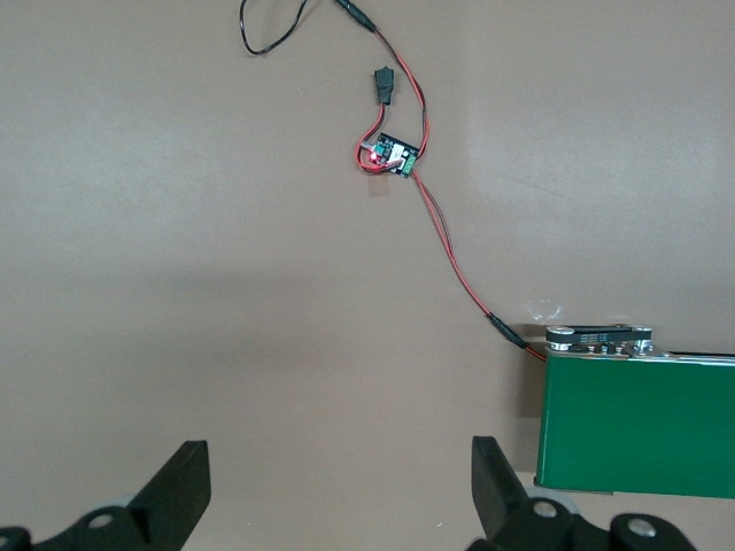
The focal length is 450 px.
Estimate how far the small circuit board seen at (391,155) lies from the spot at (394,397) in the physical scene. Report lengths in centimetres. Format: JSON
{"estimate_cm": 29}

Camera-to-spot at (557,149) range in centimetres? Format: JSON
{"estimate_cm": 50}

If you measured straight from the spot at (392,61) to the spot at (574,293) with a ruler, what would you get in centimetres? Format: JSON
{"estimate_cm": 34}

